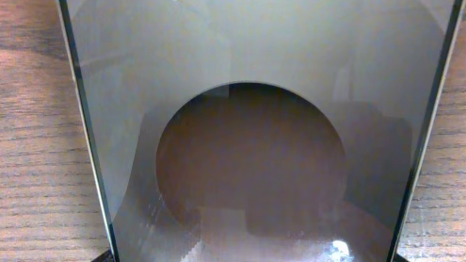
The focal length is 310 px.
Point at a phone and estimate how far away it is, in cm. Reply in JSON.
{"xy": [258, 92], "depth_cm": 7.0}
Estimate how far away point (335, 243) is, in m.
0.086
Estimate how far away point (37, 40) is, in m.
0.069
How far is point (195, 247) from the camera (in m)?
0.087
